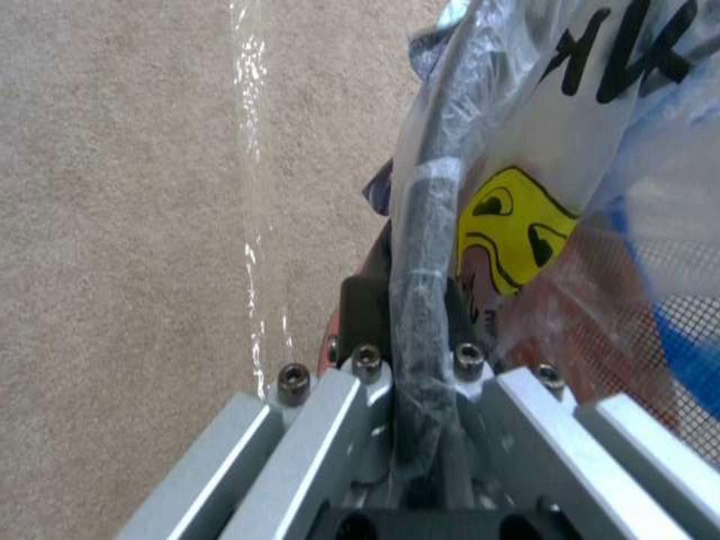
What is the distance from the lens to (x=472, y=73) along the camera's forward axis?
3.81 inches

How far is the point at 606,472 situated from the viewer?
0.062m

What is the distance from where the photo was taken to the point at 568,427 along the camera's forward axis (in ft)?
0.233

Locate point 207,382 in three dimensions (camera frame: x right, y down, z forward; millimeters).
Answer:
(-157, 88, 377)

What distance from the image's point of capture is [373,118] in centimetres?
53.4

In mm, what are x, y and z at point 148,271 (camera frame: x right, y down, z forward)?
(-225, 1, 390)

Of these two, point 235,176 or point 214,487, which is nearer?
point 214,487

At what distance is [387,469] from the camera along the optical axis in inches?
3.83

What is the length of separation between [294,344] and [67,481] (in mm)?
222

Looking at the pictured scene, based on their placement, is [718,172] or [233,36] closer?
[718,172]

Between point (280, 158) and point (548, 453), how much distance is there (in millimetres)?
449

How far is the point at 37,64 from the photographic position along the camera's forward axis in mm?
421

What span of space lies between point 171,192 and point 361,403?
1.337 feet

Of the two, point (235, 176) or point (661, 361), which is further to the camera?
point (235, 176)

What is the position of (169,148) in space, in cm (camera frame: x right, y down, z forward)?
(-22.5, -10.9, 43.4)

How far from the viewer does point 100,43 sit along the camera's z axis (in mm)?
448

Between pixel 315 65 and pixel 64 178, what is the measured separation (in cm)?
32.8

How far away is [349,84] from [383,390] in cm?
50.3

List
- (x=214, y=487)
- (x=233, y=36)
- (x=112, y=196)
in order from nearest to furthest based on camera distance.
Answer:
(x=214, y=487)
(x=112, y=196)
(x=233, y=36)

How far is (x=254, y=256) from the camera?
0.427 metres

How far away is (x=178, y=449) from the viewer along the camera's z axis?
0.355m

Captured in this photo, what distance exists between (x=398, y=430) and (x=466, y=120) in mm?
63

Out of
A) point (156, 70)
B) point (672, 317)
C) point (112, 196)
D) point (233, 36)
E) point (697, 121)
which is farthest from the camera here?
point (233, 36)
